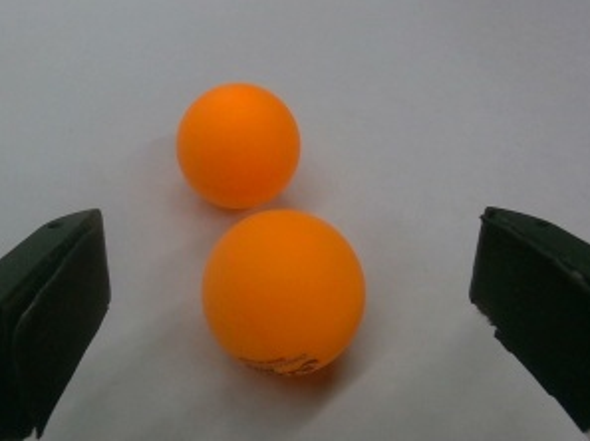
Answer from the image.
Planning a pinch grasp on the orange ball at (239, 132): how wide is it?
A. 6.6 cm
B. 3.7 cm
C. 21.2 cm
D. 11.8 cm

B

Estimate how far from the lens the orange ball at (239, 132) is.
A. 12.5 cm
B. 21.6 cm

A

